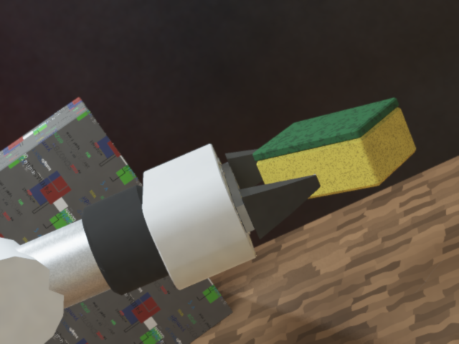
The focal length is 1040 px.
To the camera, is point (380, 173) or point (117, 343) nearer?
point (380, 173)

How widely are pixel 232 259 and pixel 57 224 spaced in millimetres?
226

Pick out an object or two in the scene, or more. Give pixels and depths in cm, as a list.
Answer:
- sponge [340,148]: 64.2 cm

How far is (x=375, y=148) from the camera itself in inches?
25.21

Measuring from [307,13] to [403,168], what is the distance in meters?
0.204

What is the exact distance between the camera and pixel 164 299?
83.8 cm

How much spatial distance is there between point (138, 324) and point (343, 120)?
0.274 m

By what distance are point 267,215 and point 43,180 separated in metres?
0.240

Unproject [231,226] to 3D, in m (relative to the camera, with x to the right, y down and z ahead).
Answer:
(0.001, 0.032, 0.613)

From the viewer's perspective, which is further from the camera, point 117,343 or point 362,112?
point 117,343

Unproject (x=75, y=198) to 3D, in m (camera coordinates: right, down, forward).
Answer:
(-0.119, 0.021, 0.800)

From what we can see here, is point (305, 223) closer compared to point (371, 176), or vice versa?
point (371, 176)

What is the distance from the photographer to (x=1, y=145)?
3.900ft

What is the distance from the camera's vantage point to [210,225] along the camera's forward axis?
0.612m

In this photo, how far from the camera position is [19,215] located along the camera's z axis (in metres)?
0.792

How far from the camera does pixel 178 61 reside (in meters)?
1.106

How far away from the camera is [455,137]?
110.1cm

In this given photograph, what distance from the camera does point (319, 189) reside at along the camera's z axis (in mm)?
665
